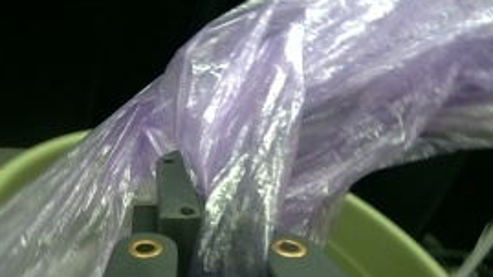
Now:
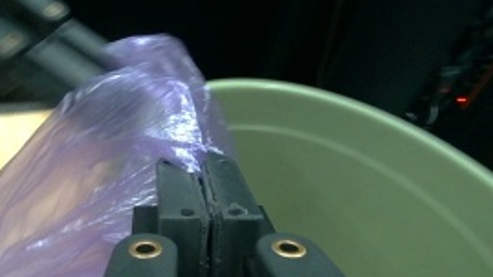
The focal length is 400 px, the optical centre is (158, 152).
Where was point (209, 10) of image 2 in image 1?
[117, 72]
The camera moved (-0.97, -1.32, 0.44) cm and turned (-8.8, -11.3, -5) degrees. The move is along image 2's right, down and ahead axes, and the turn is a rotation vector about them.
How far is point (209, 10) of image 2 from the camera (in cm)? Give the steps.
In image 1: (117, 72)
Lens distortion: small
Corrected for the turn = (117, 72) rotated by (8.8, 11.3, 5) degrees = (206, 5)
Shift in y = 5 - 10 = -5 px, too small to triangulate
Depth by eye ≈ 137.7 cm
